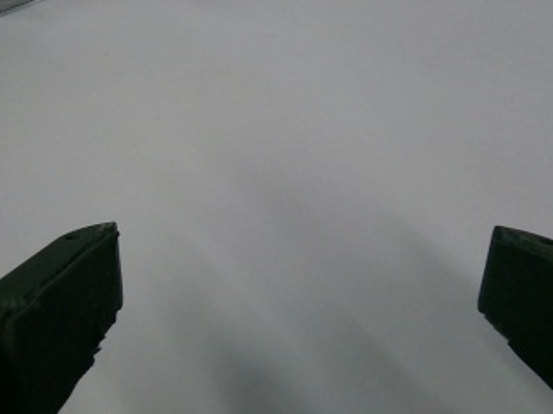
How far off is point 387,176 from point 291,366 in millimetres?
92

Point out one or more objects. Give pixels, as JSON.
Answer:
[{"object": "clear tray", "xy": [4, 6]}]

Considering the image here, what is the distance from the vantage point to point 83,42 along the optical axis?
239mm

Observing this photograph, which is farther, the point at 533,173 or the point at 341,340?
the point at 533,173

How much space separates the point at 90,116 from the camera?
19.8 cm

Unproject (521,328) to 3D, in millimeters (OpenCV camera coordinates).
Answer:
(52, 26, 81)

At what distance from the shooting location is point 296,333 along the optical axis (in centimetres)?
13.0

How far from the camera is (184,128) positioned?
0.190 m

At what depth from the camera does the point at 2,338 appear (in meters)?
0.053

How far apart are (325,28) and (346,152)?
10.9cm

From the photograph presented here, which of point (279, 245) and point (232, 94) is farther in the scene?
point (232, 94)

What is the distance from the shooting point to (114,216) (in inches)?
6.30

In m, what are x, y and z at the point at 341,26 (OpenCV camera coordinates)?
(0.041, -0.116, 0.242)

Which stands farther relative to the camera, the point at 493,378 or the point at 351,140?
the point at 351,140

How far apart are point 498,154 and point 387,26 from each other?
116 mm

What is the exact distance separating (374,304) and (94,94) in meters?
0.185

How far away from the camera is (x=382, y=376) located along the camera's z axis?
12.2 centimetres

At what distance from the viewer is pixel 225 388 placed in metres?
0.120
